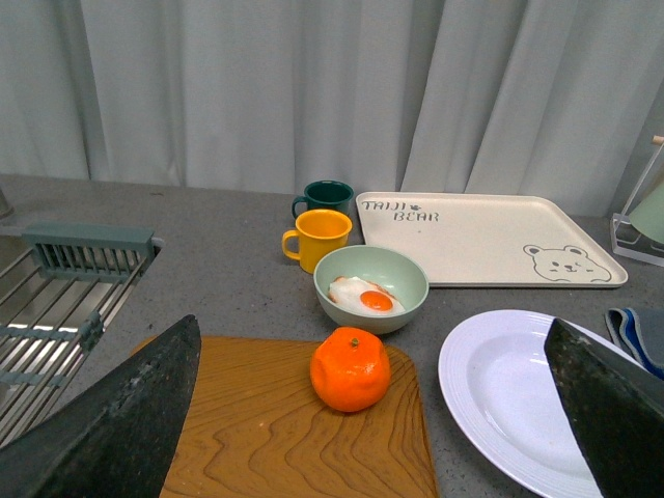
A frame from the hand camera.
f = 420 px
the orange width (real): 2.9 inches
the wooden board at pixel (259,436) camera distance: 14.0 inches
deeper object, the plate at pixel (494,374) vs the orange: the plate
